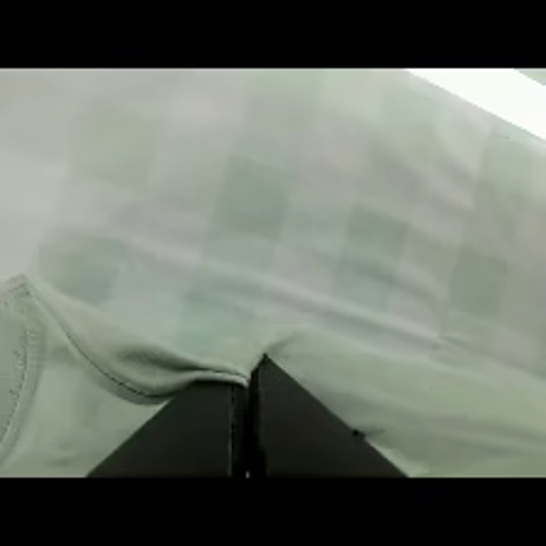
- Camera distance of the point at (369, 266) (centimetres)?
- Its depth is about 34.8 cm.
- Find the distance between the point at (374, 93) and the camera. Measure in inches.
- Depth: 13.9 in.
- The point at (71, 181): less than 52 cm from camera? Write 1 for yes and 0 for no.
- 1
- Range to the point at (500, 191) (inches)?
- Roughly 15.0 in.
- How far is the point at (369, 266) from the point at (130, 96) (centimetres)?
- I get 16.5 cm.
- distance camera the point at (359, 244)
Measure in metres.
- Estimated at 0.347 m.
